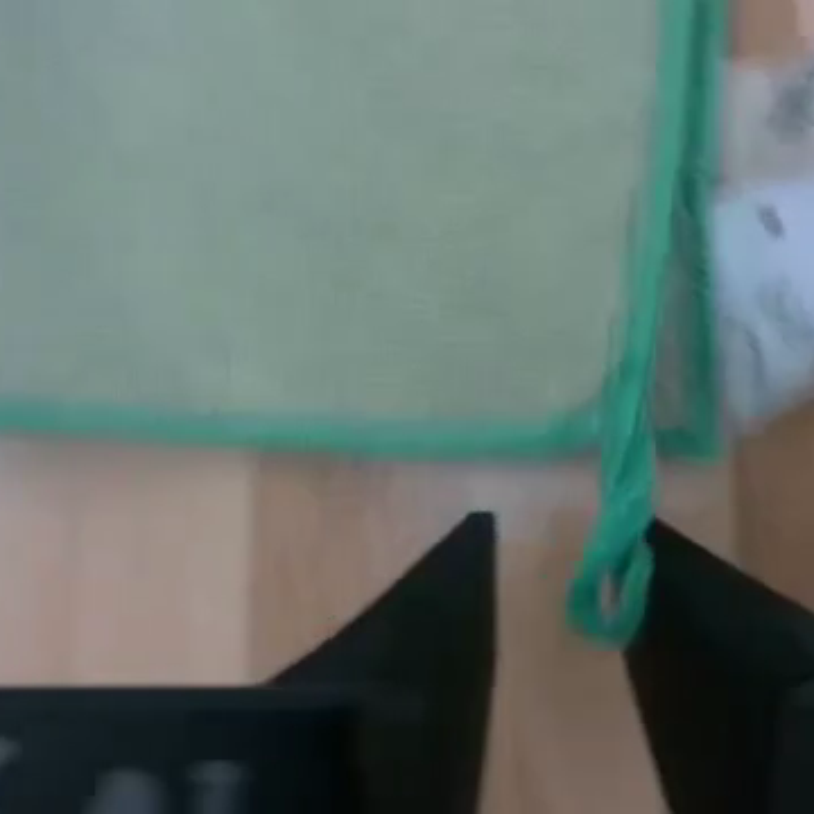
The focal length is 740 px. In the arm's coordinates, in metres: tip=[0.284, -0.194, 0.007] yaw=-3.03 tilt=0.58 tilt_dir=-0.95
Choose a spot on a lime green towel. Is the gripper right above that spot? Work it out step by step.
Lime green towel: at (290, 218)
Going straight down, the gripper lands at: (571, 540)
Gap right in the picture ≈ -0.053 m
Gap up in the picture ≈ 0.061 m
Picture right, in the arm's axes = (cos(yaw), sin(yaw)) = (cos(-3.03), sin(-3.03)) = (-0.994, -0.111)
Picture up, in the arm's axes = (-sin(yaw), cos(yaw)) = (0.111, -0.994)
Move = gap right · picture right + gap up · picture up = -0.053 · (-0.994, -0.111) + 0.061 · (0.111, -0.994) = (0.059, -0.055) m
Target = tip + move = (0.284, -0.194) + (0.059, -0.055) = (0.343, -0.249) m
Length of the move = √(0.059² + (-0.055)²) = 0.081 m
Lined up (within 0.02 m)? 0.081 ≥ 0.02, so no
